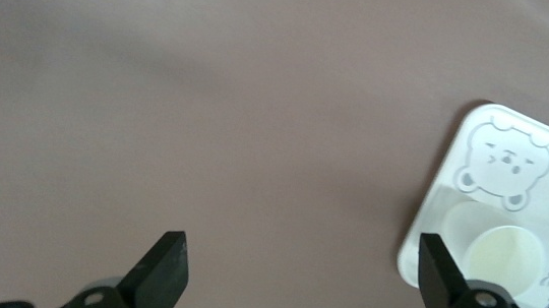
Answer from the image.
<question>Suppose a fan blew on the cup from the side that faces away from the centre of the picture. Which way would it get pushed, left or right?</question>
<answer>Left.</answer>
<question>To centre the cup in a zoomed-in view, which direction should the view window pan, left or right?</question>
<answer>Right.</answer>
